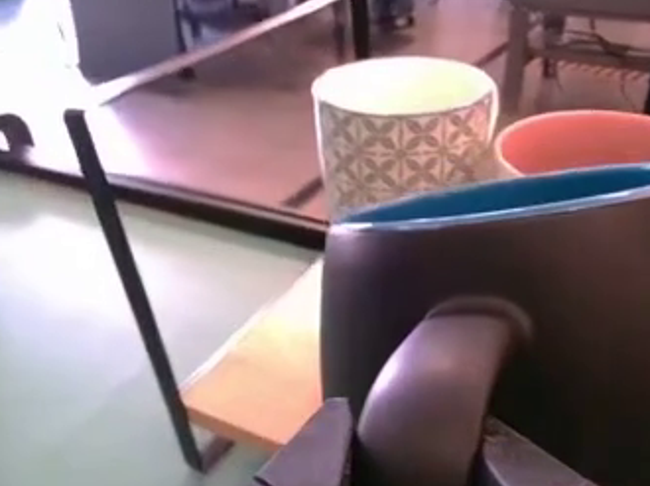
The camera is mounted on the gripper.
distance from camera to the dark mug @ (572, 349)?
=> The z-distance from the camera to the dark mug @ (572, 349) is 10.5 centimeters.
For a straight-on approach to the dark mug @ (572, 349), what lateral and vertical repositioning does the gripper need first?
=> Before approaching the dark mug @ (572, 349), the arm must first move 2.5 centimeters right and 1.6 centimeters up.
